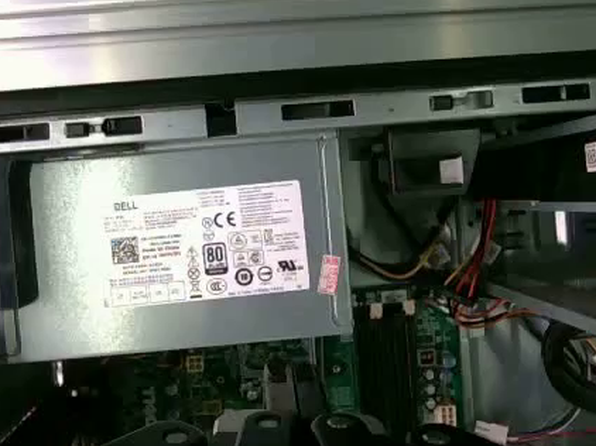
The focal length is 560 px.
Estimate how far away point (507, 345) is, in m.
0.384
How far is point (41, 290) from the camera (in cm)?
21.3
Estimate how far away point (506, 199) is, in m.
0.317
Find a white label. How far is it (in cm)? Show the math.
Position in the image: (211, 243)
Endpoints: (103, 254), (304, 234)
Span in pixels = sqrt((304 - 103)^2 + (254 - 234)^2) = 202 px
True span ≈ 7.8 cm
Depth = focal length * true span / span in pixels = 560 * 7.8 / 202 = 21.6 cm
